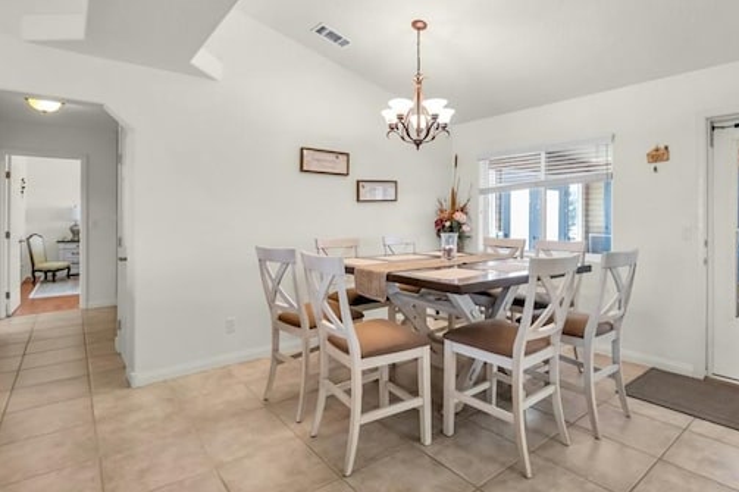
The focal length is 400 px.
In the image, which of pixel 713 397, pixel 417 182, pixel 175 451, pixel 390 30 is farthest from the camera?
pixel 417 182

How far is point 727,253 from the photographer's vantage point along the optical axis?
289 cm

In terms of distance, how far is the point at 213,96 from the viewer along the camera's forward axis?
128 inches

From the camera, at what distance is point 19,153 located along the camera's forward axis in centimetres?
501

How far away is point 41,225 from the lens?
8291 mm

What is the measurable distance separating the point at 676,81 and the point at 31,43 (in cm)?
448

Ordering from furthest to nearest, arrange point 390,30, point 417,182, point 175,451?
point 417,182 > point 390,30 > point 175,451

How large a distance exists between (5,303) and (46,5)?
160 inches

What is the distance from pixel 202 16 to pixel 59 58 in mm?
1138

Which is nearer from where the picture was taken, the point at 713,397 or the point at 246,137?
the point at 713,397

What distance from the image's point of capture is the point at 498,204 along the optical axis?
15.0 feet

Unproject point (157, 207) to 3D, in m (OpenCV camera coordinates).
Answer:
(-1.55, -0.29, 3.06)

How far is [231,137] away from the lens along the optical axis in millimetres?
3357

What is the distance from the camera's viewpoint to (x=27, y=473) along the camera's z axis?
6.51ft

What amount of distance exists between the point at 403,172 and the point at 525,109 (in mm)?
1420

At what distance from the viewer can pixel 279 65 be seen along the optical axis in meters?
3.59

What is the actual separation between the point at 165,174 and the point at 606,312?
3.13 m

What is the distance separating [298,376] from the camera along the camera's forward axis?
3097 millimetres

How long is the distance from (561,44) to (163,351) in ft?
12.5

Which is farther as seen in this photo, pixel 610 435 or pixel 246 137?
pixel 246 137

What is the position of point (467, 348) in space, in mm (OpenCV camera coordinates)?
(524, 540, 2114)

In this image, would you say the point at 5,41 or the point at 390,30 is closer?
the point at 5,41

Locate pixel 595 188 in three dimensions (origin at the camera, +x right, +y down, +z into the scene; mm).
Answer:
(2099, -532, 3629)
